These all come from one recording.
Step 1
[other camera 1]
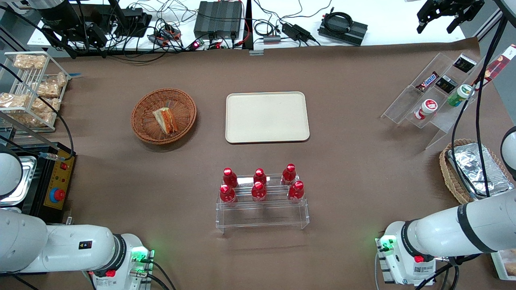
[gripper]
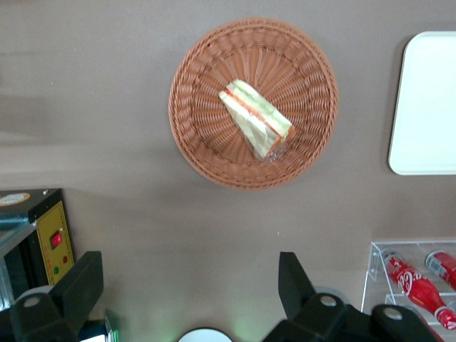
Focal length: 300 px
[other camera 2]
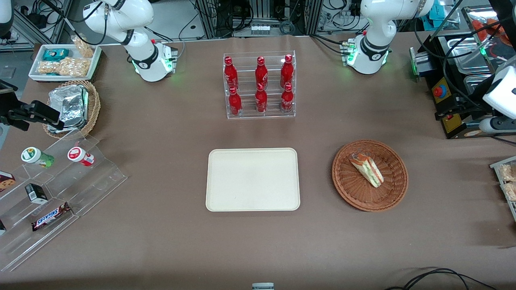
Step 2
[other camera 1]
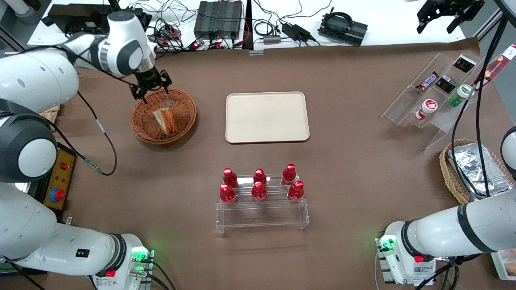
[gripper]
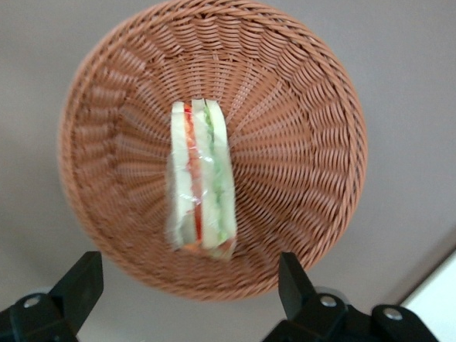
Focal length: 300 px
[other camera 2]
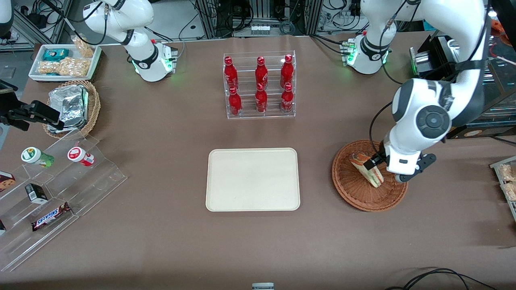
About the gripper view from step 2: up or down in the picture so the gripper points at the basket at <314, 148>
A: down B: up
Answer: B
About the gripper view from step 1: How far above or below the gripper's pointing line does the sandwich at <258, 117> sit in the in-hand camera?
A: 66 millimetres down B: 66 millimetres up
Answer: B
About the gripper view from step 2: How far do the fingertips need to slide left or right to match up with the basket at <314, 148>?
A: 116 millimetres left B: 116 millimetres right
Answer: B
